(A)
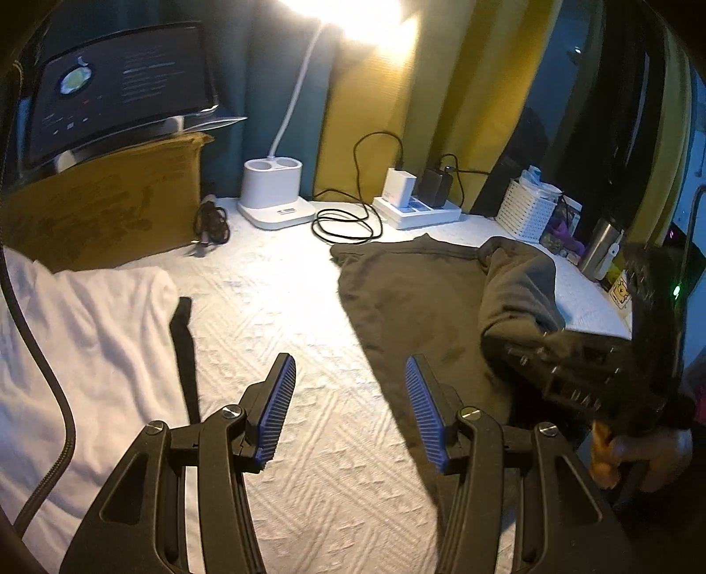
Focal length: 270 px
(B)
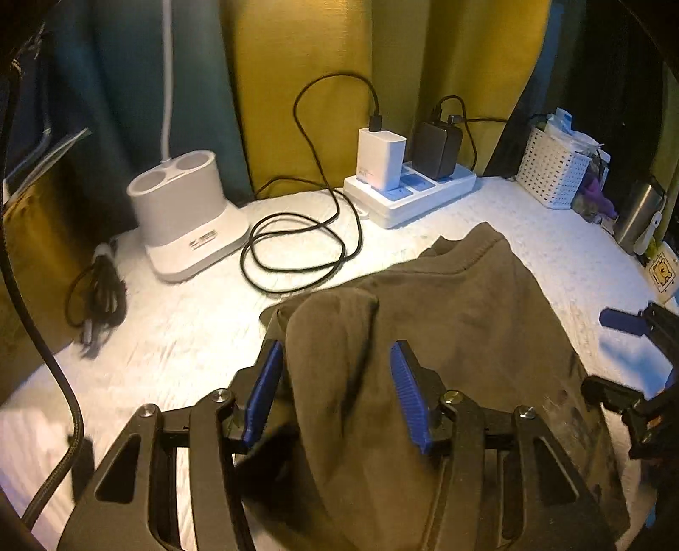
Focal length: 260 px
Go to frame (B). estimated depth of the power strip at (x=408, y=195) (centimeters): 25.2
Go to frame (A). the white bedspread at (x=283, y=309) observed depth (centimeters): 25.0
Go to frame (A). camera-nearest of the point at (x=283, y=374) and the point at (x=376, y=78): point at (x=283, y=374)
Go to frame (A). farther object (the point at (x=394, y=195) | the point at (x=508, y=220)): point at (x=508, y=220)
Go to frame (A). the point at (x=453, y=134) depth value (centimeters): 42.8
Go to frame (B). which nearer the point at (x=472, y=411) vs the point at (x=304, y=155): point at (x=472, y=411)
